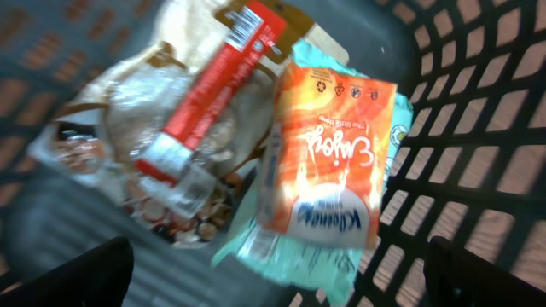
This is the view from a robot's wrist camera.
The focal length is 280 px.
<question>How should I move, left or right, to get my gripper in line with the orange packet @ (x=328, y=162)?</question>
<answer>right</answer>
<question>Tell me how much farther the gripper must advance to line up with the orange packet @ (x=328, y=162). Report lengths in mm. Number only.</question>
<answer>30</answer>
